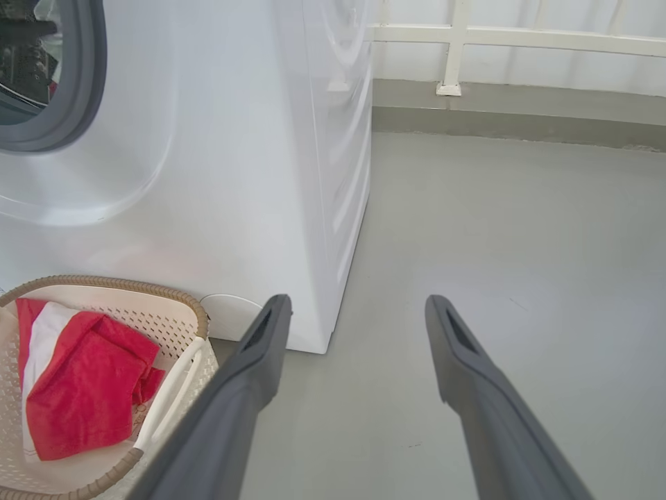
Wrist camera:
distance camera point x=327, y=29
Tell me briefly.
Point x=327, y=29 is at a depth of 0.33 metres.
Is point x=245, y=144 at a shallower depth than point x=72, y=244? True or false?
true
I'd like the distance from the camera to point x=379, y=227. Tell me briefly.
The distance between the lens and point x=379, y=227 is 0.71 metres.
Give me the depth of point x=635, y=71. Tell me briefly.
The estimated depth of point x=635, y=71 from the camera is 0.99 metres.
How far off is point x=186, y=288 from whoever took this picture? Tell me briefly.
The distance between the lens and point x=186, y=288 is 0.42 metres.
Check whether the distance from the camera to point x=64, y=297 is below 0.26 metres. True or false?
false
